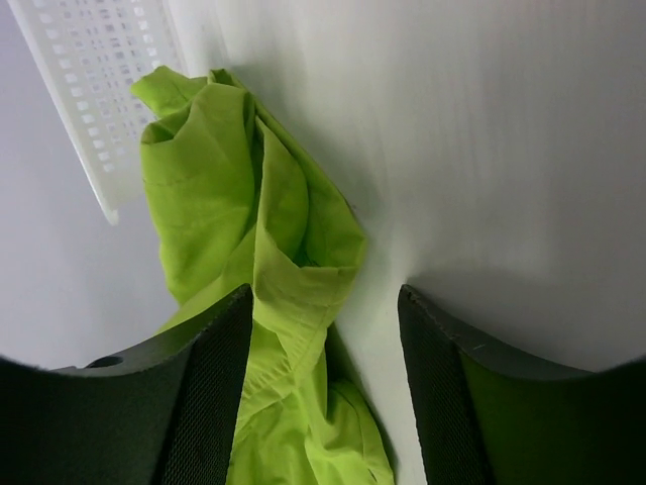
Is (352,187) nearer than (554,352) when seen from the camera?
No

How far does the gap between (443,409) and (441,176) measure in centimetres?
6.7

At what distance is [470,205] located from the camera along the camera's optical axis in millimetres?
115

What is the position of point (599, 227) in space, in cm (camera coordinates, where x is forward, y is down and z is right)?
(8.4, -0.2, 6.0)

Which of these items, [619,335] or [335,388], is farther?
[335,388]

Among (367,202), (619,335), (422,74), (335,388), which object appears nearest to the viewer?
(619,335)

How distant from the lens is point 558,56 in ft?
0.262

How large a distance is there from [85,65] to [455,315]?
326mm

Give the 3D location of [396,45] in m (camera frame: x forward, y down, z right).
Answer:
(0.120, -0.058, 0.022)

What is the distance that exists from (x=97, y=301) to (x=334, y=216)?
572 mm

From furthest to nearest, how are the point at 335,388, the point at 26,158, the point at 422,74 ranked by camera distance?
the point at 26,158 → the point at 335,388 → the point at 422,74

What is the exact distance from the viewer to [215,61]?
0.279 m

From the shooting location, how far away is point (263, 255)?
16.6 cm

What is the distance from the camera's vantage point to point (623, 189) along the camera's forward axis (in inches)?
3.05

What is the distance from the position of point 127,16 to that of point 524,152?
0.343 meters

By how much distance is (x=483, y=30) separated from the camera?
0.093 m

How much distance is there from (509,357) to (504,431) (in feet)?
0.076

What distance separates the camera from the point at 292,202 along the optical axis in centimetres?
18.6

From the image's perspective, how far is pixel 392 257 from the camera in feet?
0.535

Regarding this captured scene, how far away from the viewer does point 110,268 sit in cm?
61.3

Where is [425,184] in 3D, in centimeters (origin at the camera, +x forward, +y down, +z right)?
(13.0, -1.7, 3.3)

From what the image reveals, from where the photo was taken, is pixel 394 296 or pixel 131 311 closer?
pixel 394 296

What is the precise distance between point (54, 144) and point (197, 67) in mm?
346
